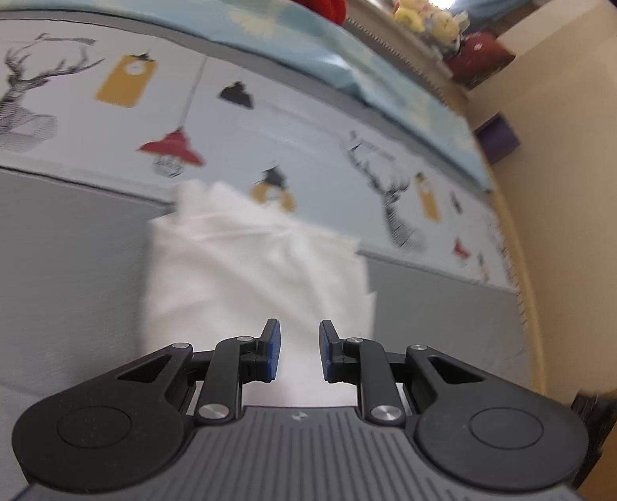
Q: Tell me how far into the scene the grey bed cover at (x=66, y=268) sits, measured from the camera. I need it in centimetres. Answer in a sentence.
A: The camera is 19.0 cm from the grey bed cover at (x=66, y=268).
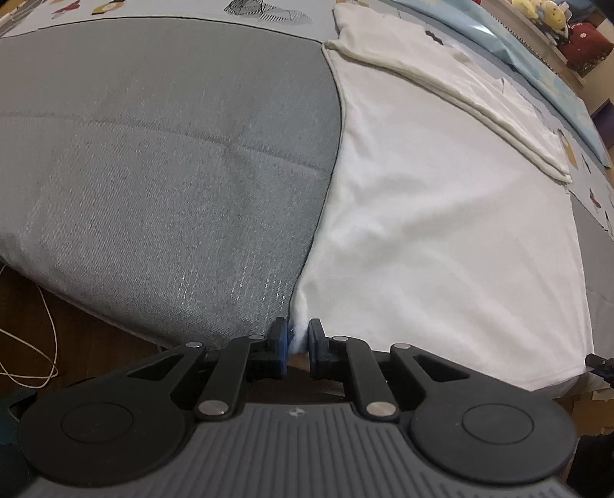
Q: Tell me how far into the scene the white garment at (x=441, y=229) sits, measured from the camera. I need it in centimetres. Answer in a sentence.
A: The camera is 22.5 cm from the white garment at (x=441, y=229).
